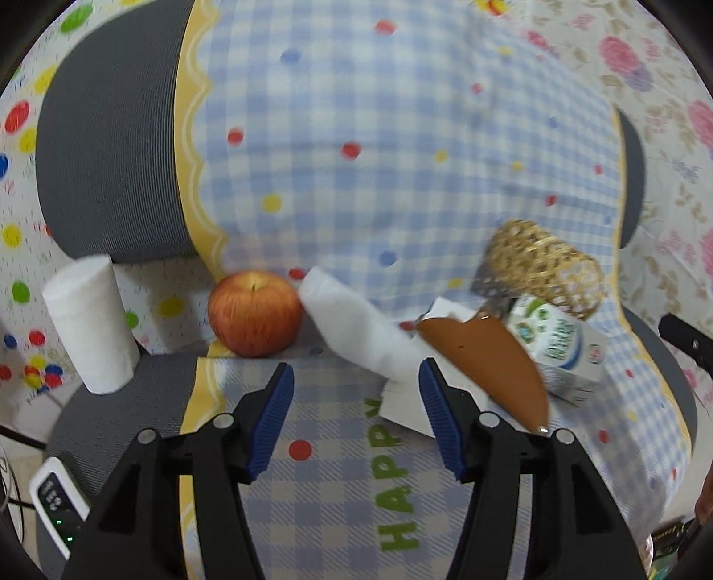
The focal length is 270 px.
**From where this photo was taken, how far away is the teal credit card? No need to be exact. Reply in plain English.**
I can't answer that: there isn't a teal credit card in the photo.

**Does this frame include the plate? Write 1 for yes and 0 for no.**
0

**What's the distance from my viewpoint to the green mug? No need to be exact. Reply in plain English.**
I can't tell, because I don't see any green mug.

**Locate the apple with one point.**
(255, 315)

